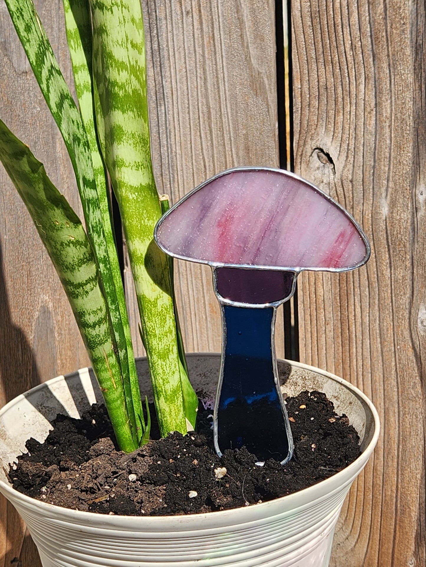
The blue glass stem at (250,387) lies at roughly 41.6 cm from the camera.
In the real scene, the stained glass mushroom at (256,283) and the blue glass stem at (250,387) are separated by 5.7 cm, point to point.
The depth of the dark purple glass section at (254,284) is 40.4 cm.
Between point (145,259) and point (376,213), the one lying at greater depth is point (376,213).
Measured point to point, point (145,259) and the dark purple glass section at (254,284) are 5.8 cm apart.
The direct distance between point (376,213) and point (151,214) works out to 19.9 cm.
